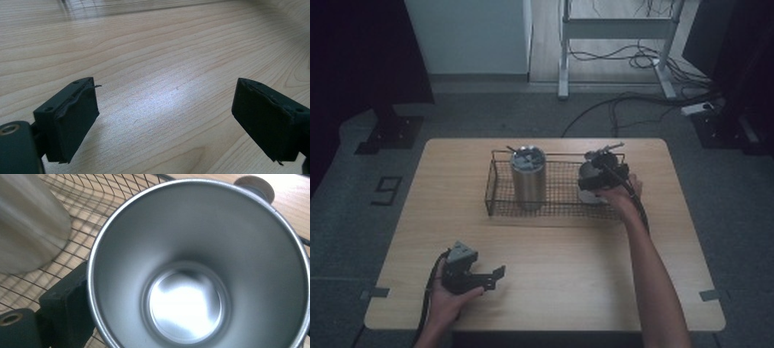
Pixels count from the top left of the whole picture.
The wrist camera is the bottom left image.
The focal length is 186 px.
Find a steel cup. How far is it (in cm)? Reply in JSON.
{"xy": [201, 269], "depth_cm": 11.6}
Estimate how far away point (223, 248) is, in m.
0.097
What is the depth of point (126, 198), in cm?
21.2
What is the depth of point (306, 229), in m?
0.203
